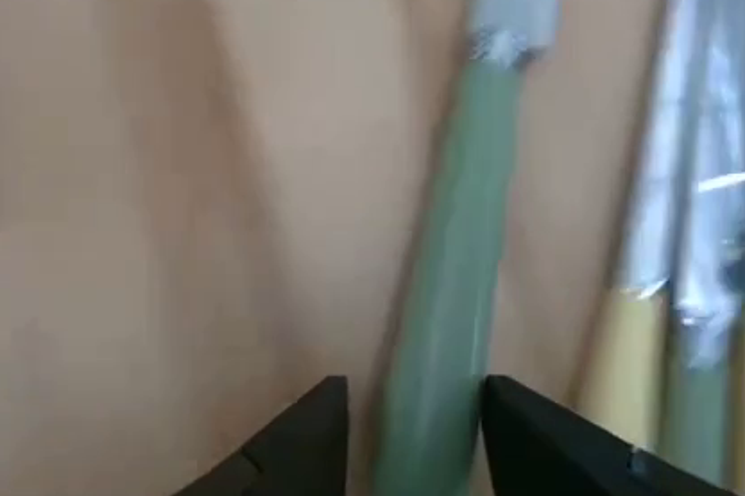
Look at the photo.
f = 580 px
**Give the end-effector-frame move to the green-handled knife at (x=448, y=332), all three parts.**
0.7 cm right; 1.0 cm up; 0.8 cm forward

